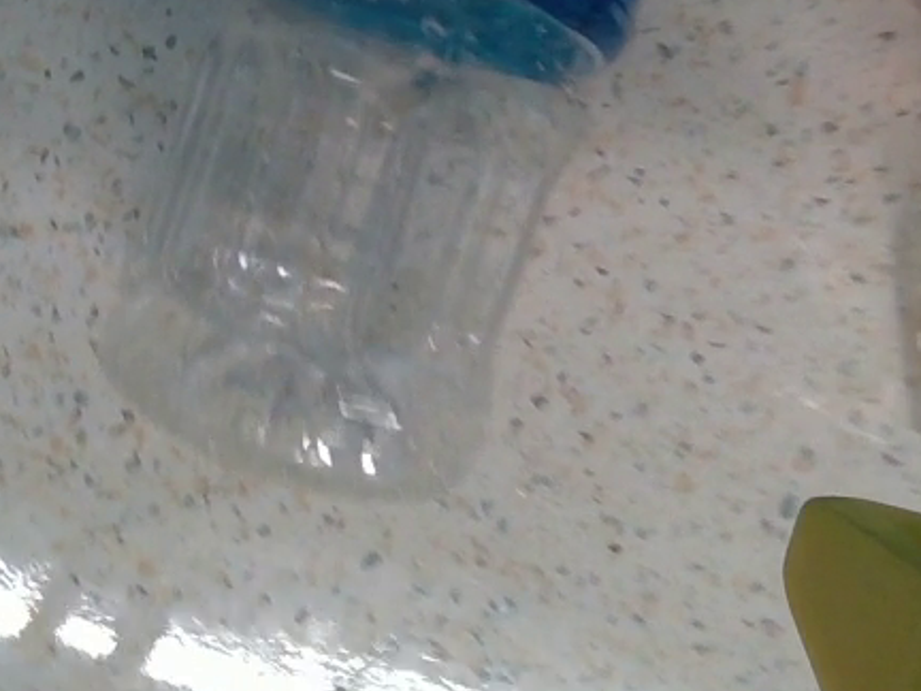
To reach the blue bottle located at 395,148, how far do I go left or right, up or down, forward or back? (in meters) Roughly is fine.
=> Right: 0.00 metres, up: 0.01 metres and forward: 0.09 metres
